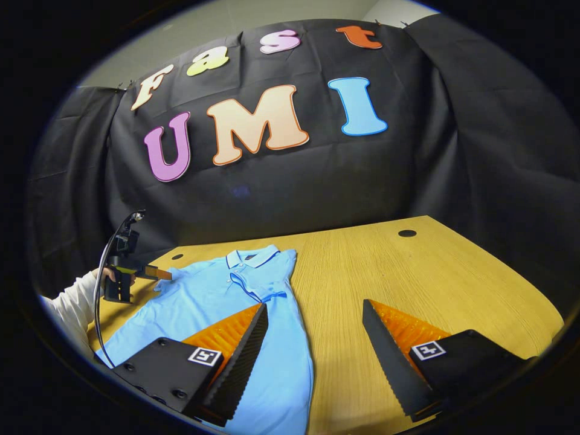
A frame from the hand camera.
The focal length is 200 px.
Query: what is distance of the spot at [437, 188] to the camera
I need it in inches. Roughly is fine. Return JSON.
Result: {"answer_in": 22}
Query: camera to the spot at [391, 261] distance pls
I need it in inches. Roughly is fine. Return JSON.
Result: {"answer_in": 14}
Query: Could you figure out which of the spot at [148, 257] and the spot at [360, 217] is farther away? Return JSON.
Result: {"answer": "spot at [148, 257]"}
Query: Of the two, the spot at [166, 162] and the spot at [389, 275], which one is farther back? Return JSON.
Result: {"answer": "spot at [166, 162]"}
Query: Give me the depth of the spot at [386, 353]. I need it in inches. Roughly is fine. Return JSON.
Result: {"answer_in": 3}
